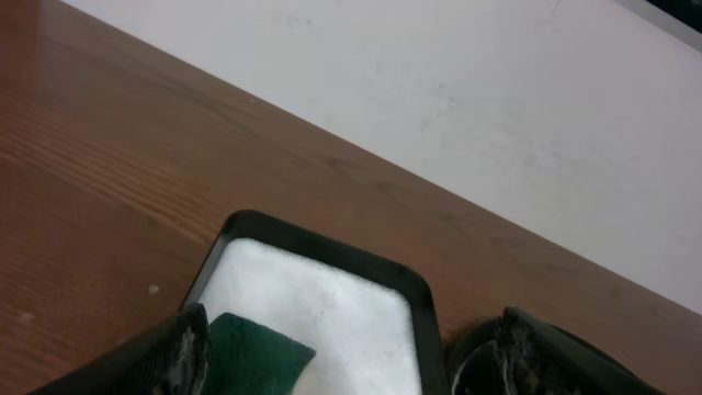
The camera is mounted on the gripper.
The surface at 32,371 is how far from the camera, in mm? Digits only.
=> 186
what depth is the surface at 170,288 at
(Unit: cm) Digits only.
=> 25.6
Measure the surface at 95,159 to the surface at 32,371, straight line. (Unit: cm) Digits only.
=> 19.5
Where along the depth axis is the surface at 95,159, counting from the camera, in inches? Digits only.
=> 12.6
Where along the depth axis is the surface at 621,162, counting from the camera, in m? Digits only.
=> 0.578
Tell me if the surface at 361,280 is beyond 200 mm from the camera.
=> yes
